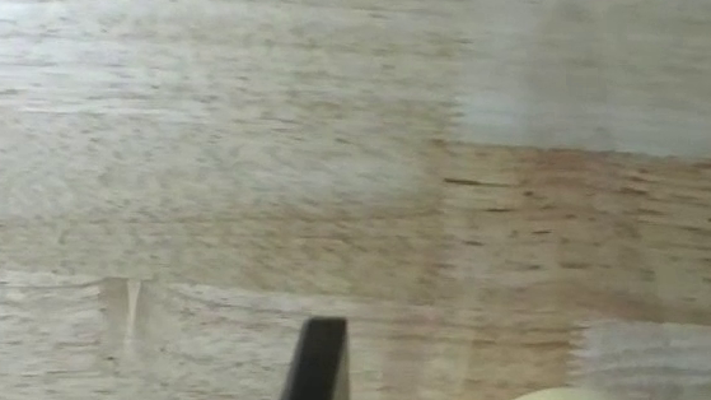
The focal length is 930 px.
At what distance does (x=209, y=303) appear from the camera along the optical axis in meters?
0.303

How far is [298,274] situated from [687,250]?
0.399 feet

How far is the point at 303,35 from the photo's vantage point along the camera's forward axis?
0.966 ft

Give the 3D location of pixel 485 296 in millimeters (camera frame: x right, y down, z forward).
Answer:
(41, 30, 289)

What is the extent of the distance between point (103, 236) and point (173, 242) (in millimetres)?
23

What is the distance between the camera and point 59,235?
1.015ft

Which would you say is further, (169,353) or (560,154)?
(169,353)

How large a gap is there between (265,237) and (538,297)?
0.290 ft

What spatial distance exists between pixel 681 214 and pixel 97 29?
191 mm

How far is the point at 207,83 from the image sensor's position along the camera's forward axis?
0.983 ft

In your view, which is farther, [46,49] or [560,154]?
[46,49]

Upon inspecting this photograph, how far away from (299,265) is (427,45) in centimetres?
8.0

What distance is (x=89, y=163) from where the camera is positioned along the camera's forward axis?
30.7cm

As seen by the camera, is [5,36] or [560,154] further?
[5,36]

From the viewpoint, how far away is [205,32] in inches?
11.77

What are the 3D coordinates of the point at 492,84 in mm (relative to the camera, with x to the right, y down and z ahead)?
(42, -35, 286)

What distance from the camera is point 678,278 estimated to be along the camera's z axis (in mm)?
280

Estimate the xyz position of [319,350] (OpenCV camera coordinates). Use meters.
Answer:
(-0.005, 0.023, 0.143)

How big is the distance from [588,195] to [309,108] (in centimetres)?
9.1

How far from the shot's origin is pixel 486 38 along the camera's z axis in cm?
28.6

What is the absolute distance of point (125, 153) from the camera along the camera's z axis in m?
0.305
